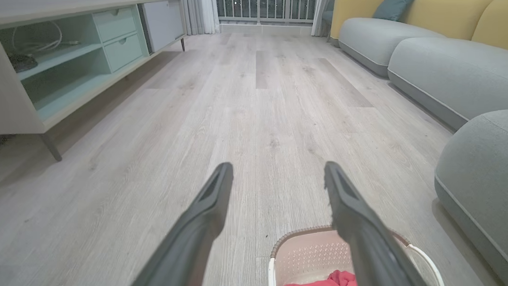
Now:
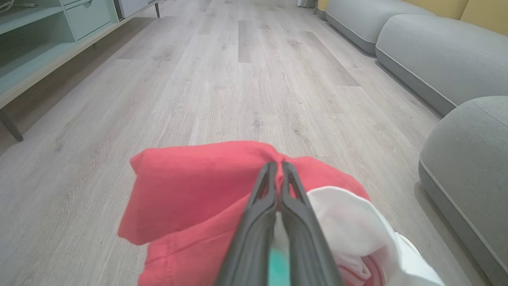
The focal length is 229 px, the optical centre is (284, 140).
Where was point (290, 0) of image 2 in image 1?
[304, 31]
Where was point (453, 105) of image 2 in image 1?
[466, 121]
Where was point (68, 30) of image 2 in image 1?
[105, 64]
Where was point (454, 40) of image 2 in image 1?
[464, 59]
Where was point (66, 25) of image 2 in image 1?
[104, 59]
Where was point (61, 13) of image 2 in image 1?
[100, 49]
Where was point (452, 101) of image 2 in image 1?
[466, 118]
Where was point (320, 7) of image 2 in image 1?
[332, 36]
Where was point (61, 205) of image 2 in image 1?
[93, 218]
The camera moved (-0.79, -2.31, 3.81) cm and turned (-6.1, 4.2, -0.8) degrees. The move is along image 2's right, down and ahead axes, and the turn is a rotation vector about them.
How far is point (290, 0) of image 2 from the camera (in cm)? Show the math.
Match in image 1: (304, 31)
Lens distortion: small
With the camera's turn undone = (304, 31) rotated by (6.1, -4.2, 0.8) degrees = (290, 0)
Parallax in x = 290 − 290 = 0 px, too small to triangulate
Depth by eye ≈ 350.6 cm
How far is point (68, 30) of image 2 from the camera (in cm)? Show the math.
Match in image 1: (105, 64)
Lens distortion: too large to triangulate
Depth by eye ≈ 99.0 cm
